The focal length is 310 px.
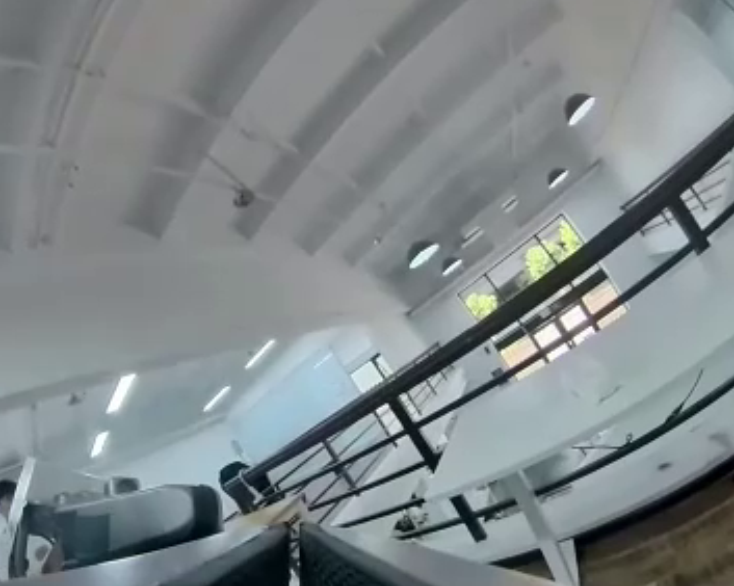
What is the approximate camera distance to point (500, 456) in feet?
2.254

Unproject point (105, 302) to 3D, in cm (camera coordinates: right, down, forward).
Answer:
(-249.2, -4.8, 242.8)

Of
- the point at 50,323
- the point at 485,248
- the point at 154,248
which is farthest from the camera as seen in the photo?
the point at 485,248

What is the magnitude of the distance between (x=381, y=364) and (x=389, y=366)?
18.8 cm

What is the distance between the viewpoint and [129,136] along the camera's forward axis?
2384 millimetres

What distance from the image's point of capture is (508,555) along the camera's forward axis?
1.150m

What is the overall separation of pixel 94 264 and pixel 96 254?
0.459 ft

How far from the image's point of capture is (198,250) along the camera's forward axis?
3.848 m

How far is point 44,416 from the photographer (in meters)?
3.182

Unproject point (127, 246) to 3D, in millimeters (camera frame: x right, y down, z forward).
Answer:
(-2590, -667, 2952)

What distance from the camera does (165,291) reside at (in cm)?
312.1

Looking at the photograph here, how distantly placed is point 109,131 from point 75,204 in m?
0.789

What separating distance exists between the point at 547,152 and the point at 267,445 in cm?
903.5

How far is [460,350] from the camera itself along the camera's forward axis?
1409mm

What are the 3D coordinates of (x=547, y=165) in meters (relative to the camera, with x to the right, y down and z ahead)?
(4.201, -3.078, 7.185)

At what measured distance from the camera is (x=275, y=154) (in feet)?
13.207

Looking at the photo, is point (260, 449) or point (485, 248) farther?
point (485, 248)

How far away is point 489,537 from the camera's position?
4.506 feet

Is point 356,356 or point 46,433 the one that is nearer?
point 46,433

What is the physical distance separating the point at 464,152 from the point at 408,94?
2117mm

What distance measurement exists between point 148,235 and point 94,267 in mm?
879

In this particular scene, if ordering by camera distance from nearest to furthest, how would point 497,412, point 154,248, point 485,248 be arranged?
point 497,412 → point 154,248 → point 485,248

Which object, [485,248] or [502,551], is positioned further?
[485,248]
